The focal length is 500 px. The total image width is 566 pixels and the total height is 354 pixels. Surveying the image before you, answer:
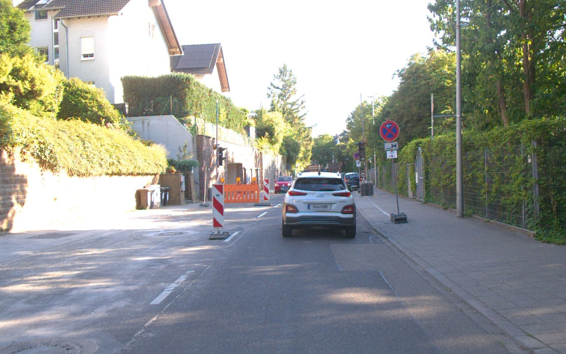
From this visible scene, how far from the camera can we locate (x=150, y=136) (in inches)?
1228

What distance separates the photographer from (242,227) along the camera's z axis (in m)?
14.6

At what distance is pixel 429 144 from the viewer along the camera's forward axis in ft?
69.5

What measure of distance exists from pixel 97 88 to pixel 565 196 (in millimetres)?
28339

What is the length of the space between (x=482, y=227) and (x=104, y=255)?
29.1ft

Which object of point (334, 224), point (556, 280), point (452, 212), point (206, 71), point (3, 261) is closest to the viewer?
point (556, 280)

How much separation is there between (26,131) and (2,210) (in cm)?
252

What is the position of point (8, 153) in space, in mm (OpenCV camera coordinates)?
(-7525, -618, 13825)

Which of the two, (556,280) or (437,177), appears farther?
(437,177)

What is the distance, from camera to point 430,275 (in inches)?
298

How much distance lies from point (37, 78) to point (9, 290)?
1721 cm

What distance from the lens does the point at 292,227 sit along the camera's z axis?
11926mm

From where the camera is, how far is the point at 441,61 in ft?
96.2

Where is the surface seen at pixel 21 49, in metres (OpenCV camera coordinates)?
(-11.25, -5.23, 21.62)

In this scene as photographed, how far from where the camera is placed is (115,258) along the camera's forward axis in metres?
9.44

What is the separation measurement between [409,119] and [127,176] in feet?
57.9

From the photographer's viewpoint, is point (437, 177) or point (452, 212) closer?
point (452, 212)

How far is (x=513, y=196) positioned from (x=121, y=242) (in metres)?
9.50

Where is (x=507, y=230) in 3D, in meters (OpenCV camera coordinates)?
(5.32, 1.20, 11.72)

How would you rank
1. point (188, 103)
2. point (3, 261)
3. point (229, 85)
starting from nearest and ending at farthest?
1. point (3, 261)
2. point (188, 103)
3. point (229, 85)

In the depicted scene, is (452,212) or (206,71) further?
(206,71)

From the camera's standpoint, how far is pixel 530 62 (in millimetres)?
14055

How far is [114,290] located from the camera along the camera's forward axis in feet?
22.1
